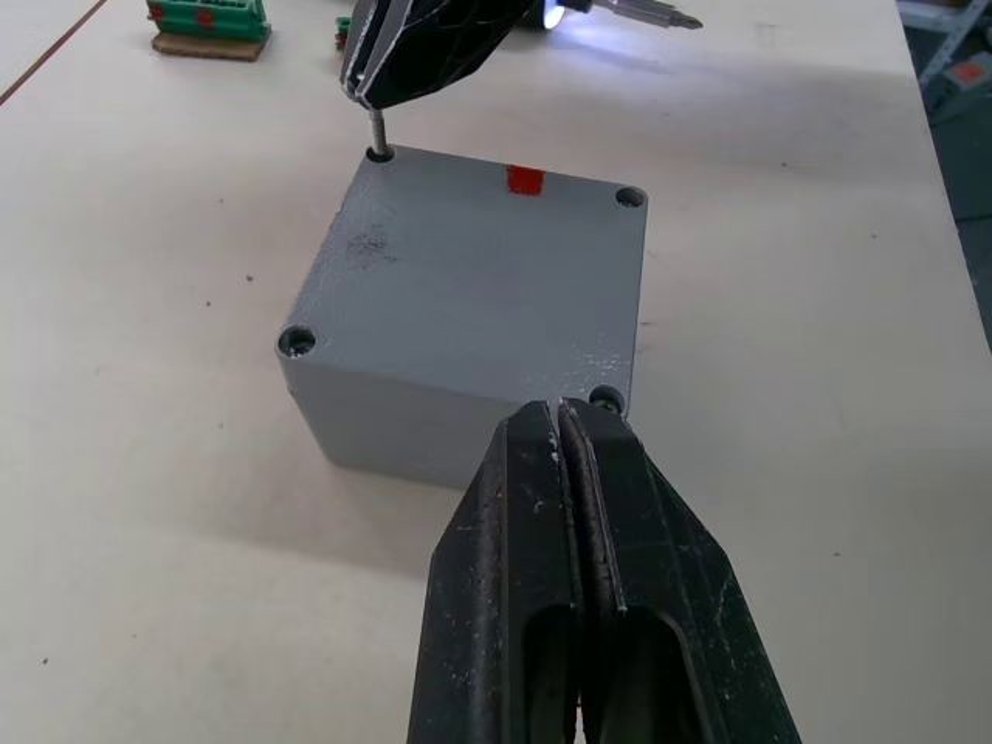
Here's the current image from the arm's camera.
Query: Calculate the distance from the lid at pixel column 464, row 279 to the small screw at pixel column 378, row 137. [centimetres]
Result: 4.8
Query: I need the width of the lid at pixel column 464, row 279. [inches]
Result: 2.9
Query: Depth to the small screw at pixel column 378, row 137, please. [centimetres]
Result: 15.7
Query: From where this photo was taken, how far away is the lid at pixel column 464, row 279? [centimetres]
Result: 14.1
